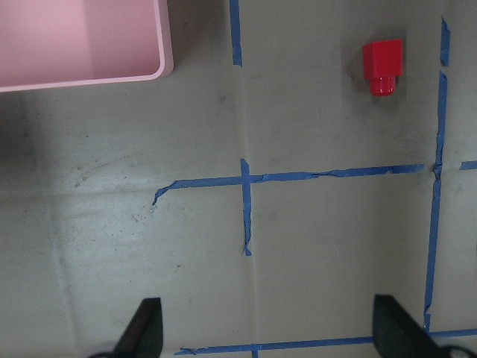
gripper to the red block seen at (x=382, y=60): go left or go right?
right
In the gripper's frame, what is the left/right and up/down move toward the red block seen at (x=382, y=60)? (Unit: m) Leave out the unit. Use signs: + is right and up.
[0.139, 0.159]
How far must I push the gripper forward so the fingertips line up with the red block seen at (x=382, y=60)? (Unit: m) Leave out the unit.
0.226
